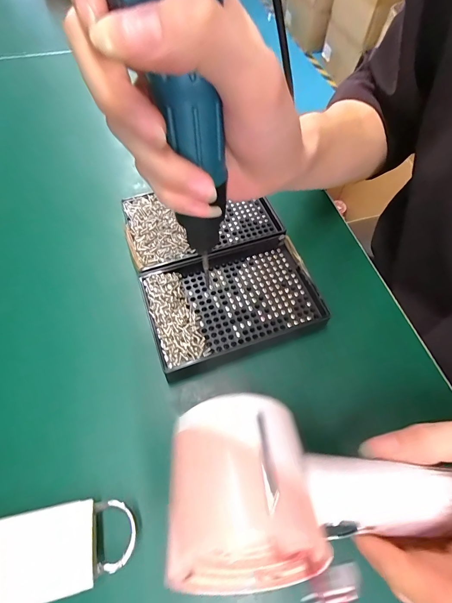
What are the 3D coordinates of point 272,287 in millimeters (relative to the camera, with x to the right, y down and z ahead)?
(40, -12, 261)

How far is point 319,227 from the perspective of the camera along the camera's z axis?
0.313 m

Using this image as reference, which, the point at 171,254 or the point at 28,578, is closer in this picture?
the point at 28,578

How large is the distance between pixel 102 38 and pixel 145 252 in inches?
6.83

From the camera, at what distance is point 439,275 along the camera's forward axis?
253 mm

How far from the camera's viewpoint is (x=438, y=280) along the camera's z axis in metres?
0.254

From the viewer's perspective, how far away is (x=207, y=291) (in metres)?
0.257

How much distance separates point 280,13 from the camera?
0.197 meters

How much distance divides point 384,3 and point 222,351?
2118 millimetres

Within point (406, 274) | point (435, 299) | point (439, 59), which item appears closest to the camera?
point (439, 59)

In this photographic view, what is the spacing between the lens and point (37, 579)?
0.162m

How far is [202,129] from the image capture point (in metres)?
0.136

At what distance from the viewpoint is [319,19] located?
2089mm

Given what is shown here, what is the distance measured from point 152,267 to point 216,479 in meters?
0.175

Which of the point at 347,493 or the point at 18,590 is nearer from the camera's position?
the point at 347,493

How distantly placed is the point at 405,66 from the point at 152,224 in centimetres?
23.3

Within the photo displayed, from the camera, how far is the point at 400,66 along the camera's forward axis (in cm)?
23.5

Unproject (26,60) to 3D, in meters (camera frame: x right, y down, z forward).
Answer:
(-0.303, -0.366, 0.468)

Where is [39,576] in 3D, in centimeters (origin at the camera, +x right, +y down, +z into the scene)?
(-9.9, 14.6, 16.3)

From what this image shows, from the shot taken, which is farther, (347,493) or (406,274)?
(406,274)

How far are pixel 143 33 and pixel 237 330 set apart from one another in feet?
0.601

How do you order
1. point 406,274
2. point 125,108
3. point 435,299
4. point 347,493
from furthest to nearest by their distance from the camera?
point 406,274 → point 435,299 → point 347,493 → point 125,108

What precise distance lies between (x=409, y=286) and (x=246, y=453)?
241mm
